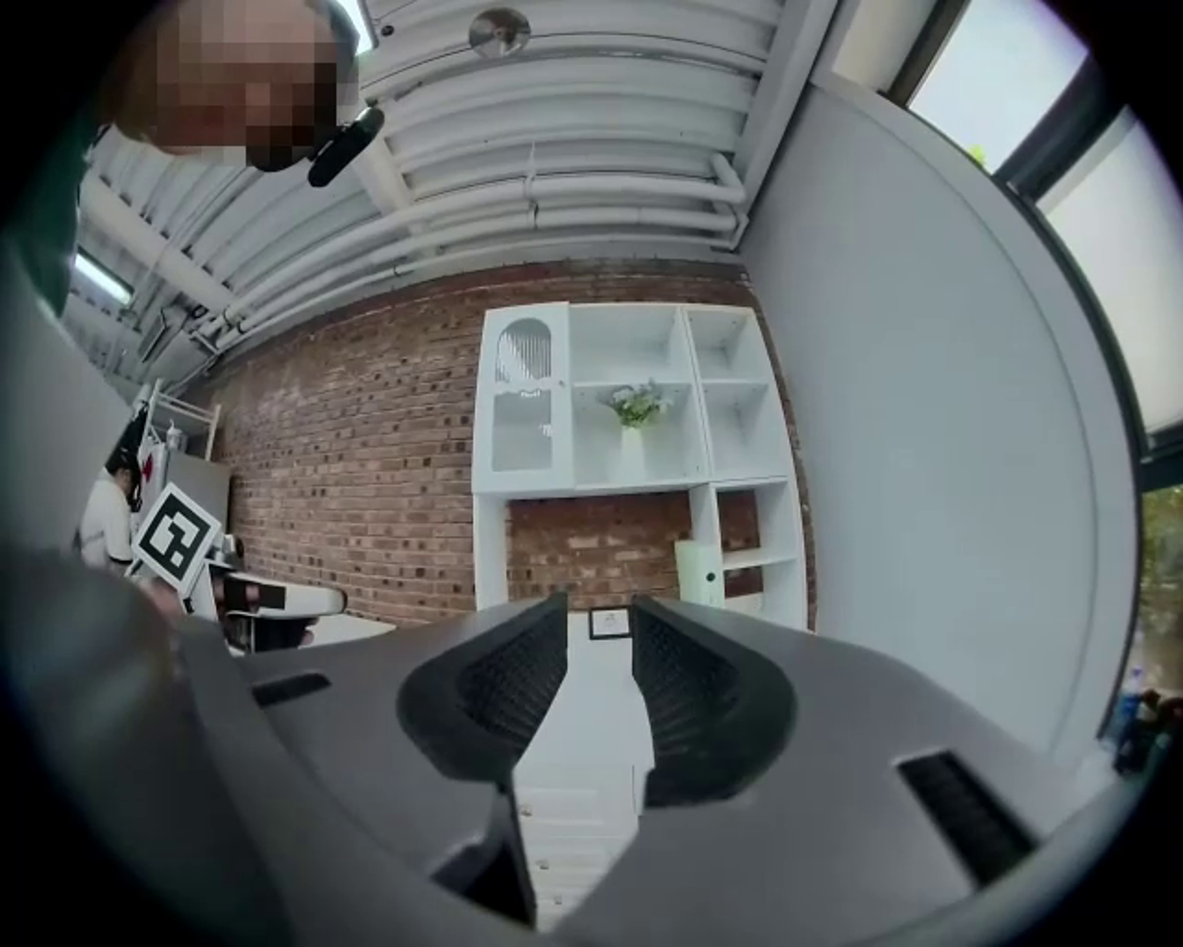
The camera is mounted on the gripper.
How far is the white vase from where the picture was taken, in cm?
88.0

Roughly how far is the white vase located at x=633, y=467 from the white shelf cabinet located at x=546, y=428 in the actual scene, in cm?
29.7

